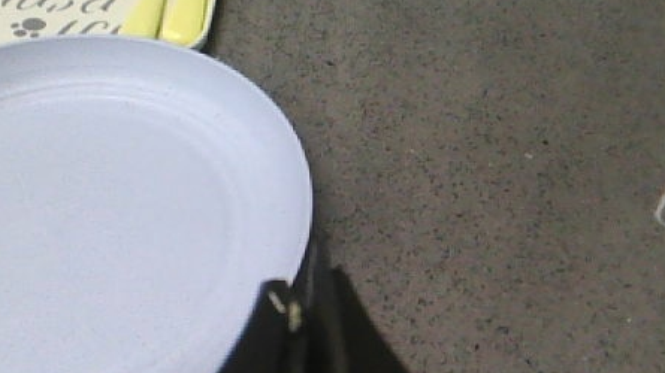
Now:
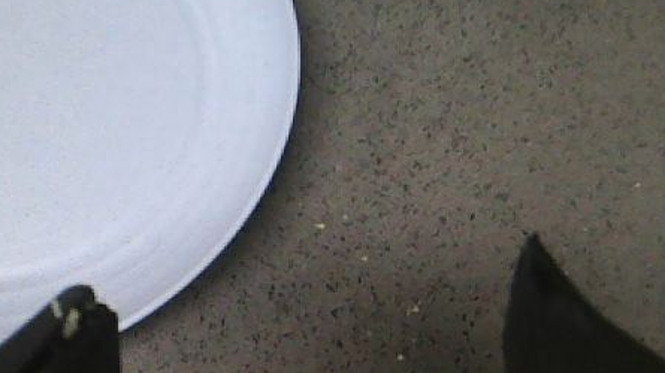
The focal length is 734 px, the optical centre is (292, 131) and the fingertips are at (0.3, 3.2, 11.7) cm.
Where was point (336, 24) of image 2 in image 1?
[344, 188]
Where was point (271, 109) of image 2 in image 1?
[286, 249]
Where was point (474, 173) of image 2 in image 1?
[475, 309]
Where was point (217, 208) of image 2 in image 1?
[237, 333]
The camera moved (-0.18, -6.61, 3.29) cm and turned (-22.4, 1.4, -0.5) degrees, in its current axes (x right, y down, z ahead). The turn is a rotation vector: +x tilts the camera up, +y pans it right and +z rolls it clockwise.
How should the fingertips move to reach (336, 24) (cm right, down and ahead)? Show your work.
Match in image 1: (344, 188)
Lens distortion: small
Corrected for the turn = (344, 188) rotated by (22.4, -1.4, 0.5) degrees = (329, -106)
Disparity in y = -106 − 24 = -130 px
Pixels from centre = -106 − 131 = -237 px
Depth = (focal length × move down − pixels from centre × move ahead) ÷ disparity = (734 × (-6.61) − (-237) × 3.29) ÷ (-130) = (-4851.74 − (-779.73)) ÷ (-130) = -4072.01 ÷ (-130) = 31.3 cm
Right of the camera = (x − centre x) × depth ÷ focal length = (336 − 292) × 31.3 ÷ 734 = 1.9 cm
Down from the camera = (y − centre y) × depth ÷ focal length = (24 − 131) × 31.3 ÷ 734 = -4.6 cm
Offset = (right, down, depth) − fingertips = (1.9, -4.6, 31.3) − (0.3, 3.2, 11.7) = (1.6, -7.8, 19.6) cm
Is that point where the fingertips would close? no
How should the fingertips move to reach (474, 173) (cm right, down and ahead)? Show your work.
Match in image 1: (475, 309)
Lens distortion: small
Corrected for the turn = (475, 309) rotated by (22.4, -1.4, 0.5) degrees = (453, 19)
Disparity in y = 19 − 173 = -154 px
Pixels from centre = 19 − 131 = -112 px
Depth = (focal length × move down − pixels from centre × move ahead) ÷ disparity = (734 × (-6.61) − (-112) × 3.29) ÷ (-154) = (-4851.74 − (-368.48)) ÷ (-154) = -4483.26 ÷ (-154) = 29.1 cm
Right of the camera = (x − centre x) × depth ÷ focal length = (474 − 292) × 29.1 ÷ 734 = 7.2 cm
Down from the camera = (y − centre y) × depth ÷ focal length = (173 − 131) × 29.1 ÷ 734 = 1.7 cm
Offset = (right, down, depth) − fingertips = (7.2, 1.7, 29.1) − (0.3, 3.2, 11.7) = (6.9, -1.5, 17.4) cm
Is that point where the fingertips would close? no
